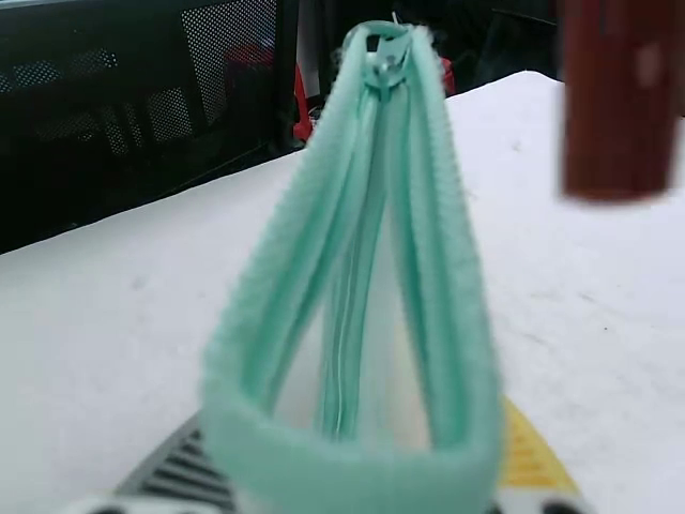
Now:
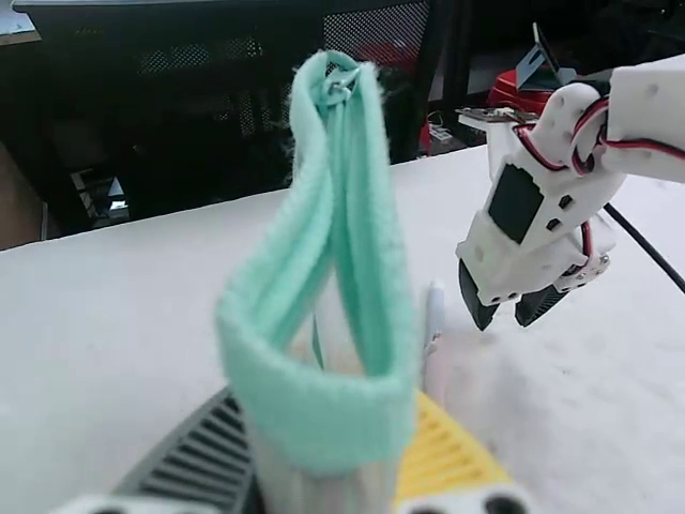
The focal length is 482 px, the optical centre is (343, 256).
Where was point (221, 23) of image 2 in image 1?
[65, 36]
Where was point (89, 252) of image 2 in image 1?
out of view
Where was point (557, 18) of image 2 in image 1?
[413, 5]
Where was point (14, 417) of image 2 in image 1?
out of view
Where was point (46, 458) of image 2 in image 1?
out of view
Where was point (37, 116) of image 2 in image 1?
out of view
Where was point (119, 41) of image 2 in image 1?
out of view
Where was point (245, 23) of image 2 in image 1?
[93, 34]
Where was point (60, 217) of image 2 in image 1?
out of view
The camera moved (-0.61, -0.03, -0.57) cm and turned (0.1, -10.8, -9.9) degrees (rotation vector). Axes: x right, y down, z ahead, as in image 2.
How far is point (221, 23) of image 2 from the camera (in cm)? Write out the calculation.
Match in image 1: (65, 36)
Lens distortion: small
Without the rotation = (65, 36) rotated by (-0.1, 10.8, 9.9) degrees = (212, 20)
Disparity in x = 212 - 221 = -9 px, too small to triangulate
Estimated depth ~ 46.3 cm
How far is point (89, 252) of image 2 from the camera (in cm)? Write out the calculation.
Match in image 1: out of view, so can't triangulate
Estimated depth ~ 45.2 cm
